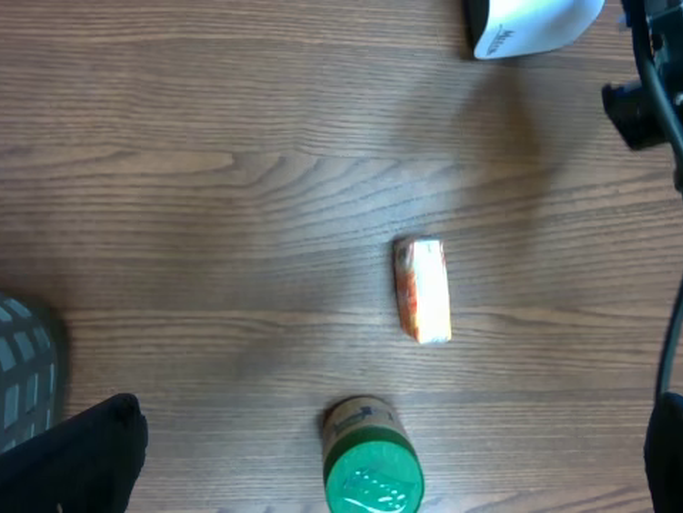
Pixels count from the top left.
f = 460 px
**Question:** depth from camera for the surface at 259,49
[inches]
**Answer:** 14.3 inches.

**Question:** What depth would a depth sensor at the camera report for the surface at 638,90, in inches?
**Answer:** 8.2 inches.

**Question:** How far does the surface at 249,22 lie from the point of view of this shot, in inches?
**Answer:** 14.2 inches.

**Question:** Is the surface at 429,331 less than 10 inches away from where the picture was taken? True or false?
**Answer:** False.

**Question:** Out of the surface at 652,355 and the surface at 666,113, which one is the farther away?
**Answer:** The surface at 652,355.

**Question:** Give the depth of the surface at 507,210 relative to the camera. [inches]
**Answer:** 14.9 inches.

**Question:** Distance, the surface at 249,22 to the surface at 429,331, in inches?
**Answer:** 10.7 inches.

